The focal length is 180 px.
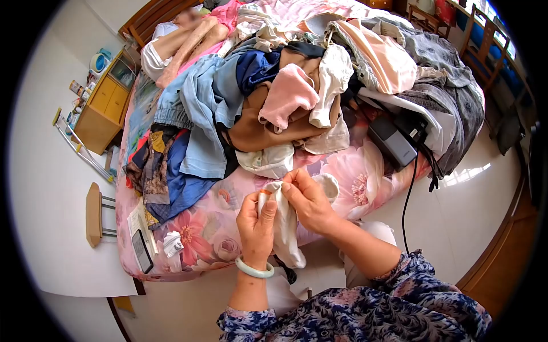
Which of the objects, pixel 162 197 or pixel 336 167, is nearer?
pixel 336 167

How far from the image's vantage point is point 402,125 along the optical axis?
317 mm

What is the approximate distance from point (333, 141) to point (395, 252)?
0.912 feet

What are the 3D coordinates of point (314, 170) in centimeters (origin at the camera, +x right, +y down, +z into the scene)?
(8.6, 1.0, 38.2)

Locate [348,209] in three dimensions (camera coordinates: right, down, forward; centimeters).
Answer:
(15.7, 9.4, 34.8)

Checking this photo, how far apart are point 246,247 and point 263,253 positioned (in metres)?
0.030

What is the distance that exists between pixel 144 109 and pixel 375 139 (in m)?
1.120

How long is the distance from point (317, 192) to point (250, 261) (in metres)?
0.165

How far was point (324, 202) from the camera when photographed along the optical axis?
264 millimetres

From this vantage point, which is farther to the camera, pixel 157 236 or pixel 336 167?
pixel 157 236

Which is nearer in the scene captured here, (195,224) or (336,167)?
(336,167)

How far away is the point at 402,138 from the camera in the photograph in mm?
312

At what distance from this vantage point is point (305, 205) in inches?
10.23

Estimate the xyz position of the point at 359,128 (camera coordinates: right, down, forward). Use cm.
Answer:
(20.6, -9.3, 39.3)

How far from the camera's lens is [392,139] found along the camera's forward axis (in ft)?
1.053

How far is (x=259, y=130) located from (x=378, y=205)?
32.5 centimetres

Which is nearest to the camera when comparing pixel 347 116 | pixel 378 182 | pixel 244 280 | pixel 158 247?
pixel 244 280

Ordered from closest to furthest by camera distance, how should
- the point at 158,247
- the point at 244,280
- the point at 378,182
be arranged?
the point at 244,280 → the point at 378,182 → the point at 158,247

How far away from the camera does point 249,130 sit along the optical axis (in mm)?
403

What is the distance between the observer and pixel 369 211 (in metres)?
0.351

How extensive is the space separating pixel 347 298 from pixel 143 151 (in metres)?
0.743

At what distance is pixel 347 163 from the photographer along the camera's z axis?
0.367 metres

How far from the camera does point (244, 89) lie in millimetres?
401
